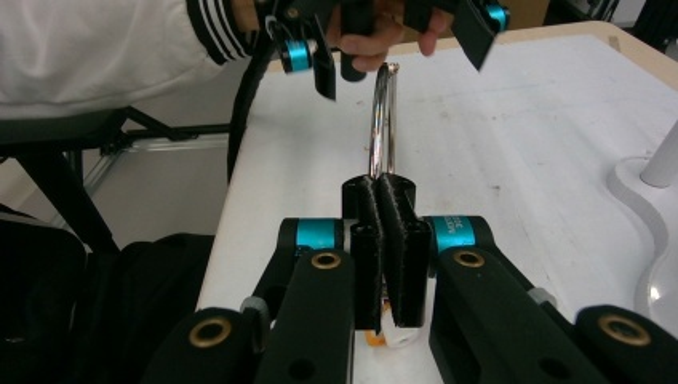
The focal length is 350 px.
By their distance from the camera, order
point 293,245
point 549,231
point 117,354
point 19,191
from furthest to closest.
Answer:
point 19,191
point 117,354
point 549,231
point 293,245

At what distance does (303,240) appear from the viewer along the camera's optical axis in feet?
0.281

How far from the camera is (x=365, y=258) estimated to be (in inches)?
3.26

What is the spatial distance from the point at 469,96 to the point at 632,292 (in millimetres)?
283

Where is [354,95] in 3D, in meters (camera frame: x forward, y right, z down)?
(0.479, 0.022, -0.133)

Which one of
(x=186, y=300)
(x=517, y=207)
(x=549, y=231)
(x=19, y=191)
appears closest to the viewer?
(x=549, y=231)

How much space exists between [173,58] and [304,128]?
16.2 cm

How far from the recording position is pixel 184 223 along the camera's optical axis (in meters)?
1.410

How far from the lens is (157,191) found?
1584 millimetres

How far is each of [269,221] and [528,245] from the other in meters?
0.221

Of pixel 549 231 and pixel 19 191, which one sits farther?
pixel 19 191

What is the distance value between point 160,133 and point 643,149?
6.457 ft

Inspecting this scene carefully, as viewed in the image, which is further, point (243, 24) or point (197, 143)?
point (197, 143)

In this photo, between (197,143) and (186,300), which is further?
(197,143)

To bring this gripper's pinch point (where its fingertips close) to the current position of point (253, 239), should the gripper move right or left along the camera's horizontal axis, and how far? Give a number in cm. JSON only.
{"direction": "left", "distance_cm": 8.5}

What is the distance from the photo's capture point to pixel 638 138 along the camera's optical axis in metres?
0.348

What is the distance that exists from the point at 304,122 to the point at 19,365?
15.55 inches

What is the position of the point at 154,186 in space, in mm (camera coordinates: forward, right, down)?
(1611, -857, -24)

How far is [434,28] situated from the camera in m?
0.216

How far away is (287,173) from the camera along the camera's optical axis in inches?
14.65

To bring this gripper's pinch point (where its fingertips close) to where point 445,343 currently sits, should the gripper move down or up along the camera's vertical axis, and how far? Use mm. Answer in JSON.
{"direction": "down", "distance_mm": 24}

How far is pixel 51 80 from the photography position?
322 millimetres

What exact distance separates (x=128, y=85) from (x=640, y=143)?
511 millimetres

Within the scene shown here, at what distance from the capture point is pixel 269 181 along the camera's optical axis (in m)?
0.367

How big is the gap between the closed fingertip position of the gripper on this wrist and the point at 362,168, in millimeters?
253

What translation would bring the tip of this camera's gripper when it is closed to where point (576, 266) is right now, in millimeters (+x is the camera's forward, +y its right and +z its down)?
(143, 167, 49)

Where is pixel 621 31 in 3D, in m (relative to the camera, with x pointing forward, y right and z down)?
(0.577, 0.472, -0.268)
